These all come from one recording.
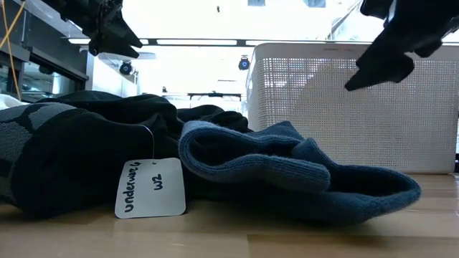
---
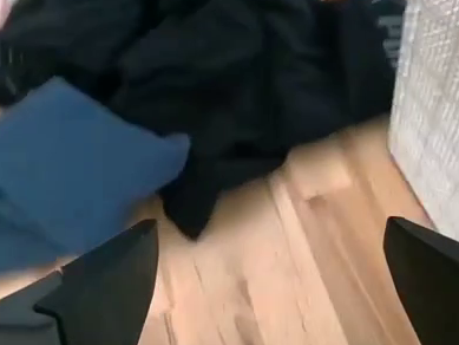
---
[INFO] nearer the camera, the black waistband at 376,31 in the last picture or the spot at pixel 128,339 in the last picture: the spot at pixel 128,339 in the last picture
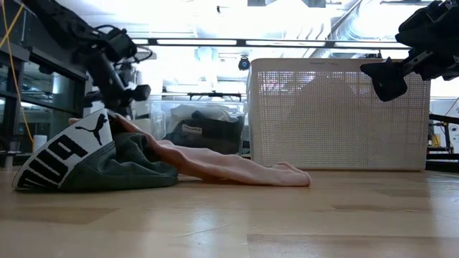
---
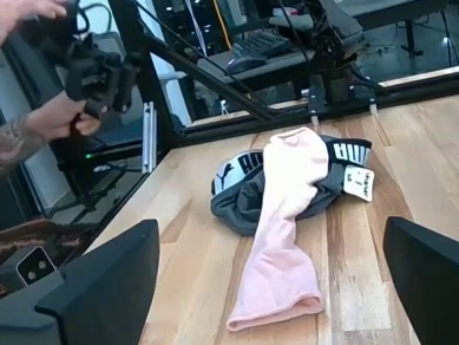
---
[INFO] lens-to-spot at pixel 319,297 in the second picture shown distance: 22.4 centimeters
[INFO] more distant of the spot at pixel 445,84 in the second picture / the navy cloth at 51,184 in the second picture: the navy cloth at 51,184 in the second picture
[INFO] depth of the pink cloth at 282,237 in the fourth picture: 37.9 centimeters
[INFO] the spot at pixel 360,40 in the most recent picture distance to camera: 66.7 centimeters
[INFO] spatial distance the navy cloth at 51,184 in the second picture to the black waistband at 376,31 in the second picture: 23.8 centimeters
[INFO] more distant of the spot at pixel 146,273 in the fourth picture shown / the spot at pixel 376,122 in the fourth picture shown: the spot at pixel 376,122 in the fourth picture shown
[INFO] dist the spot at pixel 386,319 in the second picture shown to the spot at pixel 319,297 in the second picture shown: 3.8 centimeters
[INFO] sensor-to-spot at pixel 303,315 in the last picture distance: 31.2 centimeters
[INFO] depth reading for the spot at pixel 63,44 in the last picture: 50.6 centimeters
